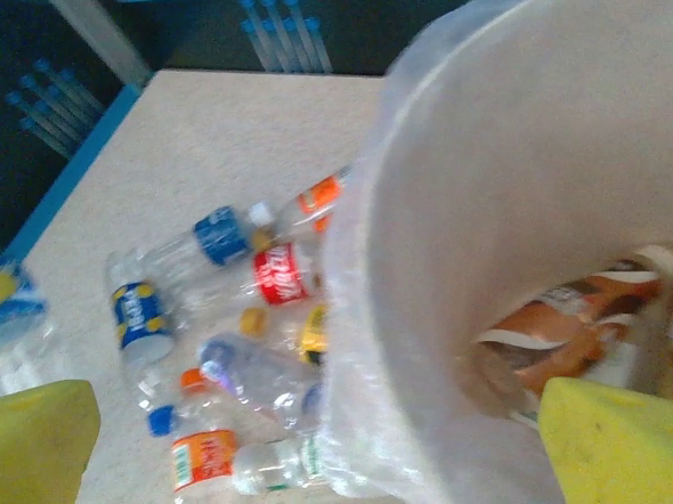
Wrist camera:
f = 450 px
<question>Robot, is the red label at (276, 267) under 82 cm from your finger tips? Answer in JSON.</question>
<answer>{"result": true}</answer>
